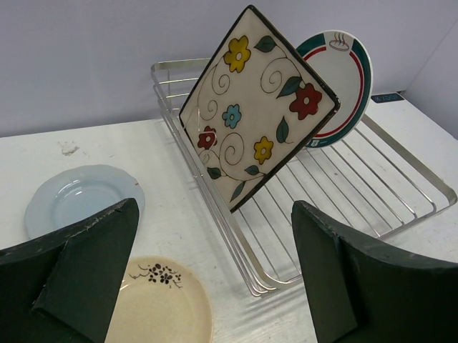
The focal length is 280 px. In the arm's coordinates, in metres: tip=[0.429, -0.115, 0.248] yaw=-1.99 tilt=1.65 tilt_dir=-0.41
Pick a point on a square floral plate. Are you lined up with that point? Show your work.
Square floral plate: at (256, 103)
Spot straight below the gripper: (186, 328)
Gap right in the image ≈ 0.060 m
Gap up in the image ≈ 0.231 m
Image right, in the arm's axes = (cos(yaw), sin(yaw)) = (cos(-1.99), sin(-1.99)) = (-0.407, -0.913)
Image up, in the arm's axes = (-sin(yaw), cos(yaw)) = (0.913, -0.407)
Move = gap right × image right + gap up × image up = 0.060 × (-0.407, -0.913) + 0.231 × (0.913, -0.407) = (0.186, -0.149) m
Goal = tip + move = (0.429, -0.115) + (0.186, -0.149) = (0.615, -0.264) m
Distance to move = √(0.186² + (-0.149)²) = 0.238 m
Lined up (within 0.02 m)? 0.238 ≥ 0.02, so no
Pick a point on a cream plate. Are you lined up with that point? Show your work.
Cream plate: at (162, 305)
Spot straight below the gripper: (186, 328)
Gap right in the image ≈ -0.029 m
Gap up in the image ≈ 0.023 m
Image right, in the arm's axes = (cos(yaw), sin(yaw)) = (cos(-1.99), sin(-1.99)) = (-0.407, -0.913)
Image up, in the arm's axes = (-sin(yaw), cos(yaw)) = (0.913, -0.407)
Move = gap right × image right + gap up × image up = -0.029 × (-0.407, -0.913) + 0.023 × (0.913, -0.407) = (0.033, 0.017) m
Goal = tip + move = (0.429, -0.115) + (0.033, 0.017) = (0.462, -0.098) m
Distance to move = √(0.033² + 0.017²) = 0.037 m
Lined up (within 0.02 m)? 0.037 ≥ 0.02, so no
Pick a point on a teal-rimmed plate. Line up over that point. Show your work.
Teal-rimmed plate: at (338, 56)
Spot straight below the gripper: (186, 328)
Gap right in the image ≈ 0.206 m
Gap up in the image ≈ 0.374 m
Image right, in the arm's axes = (cos(yaw), sin(yaw)) = (cos(-1.99), sin(-1.99)) = (-0.407, -0.913)
Image up, in the arm's axes = (-sin(yaw), cos(yaw)) = (0.913, -0.407)
Move = gap right × image right + gap up × image up = 0.206 × (-0.407, -0.913) + 0.374 × (0.913, -0.407) = (0.258, -0.340) m
Goal = tip + move = (0.429, -0.115) + (0.258, -0.340) = (0.687, -0.455) m
Distance to move = √(0.258² + (-0.340)²) = 0.427 m
Lined up before the move (within 0.02 m)? 0.427 ≥ 0.02, so no
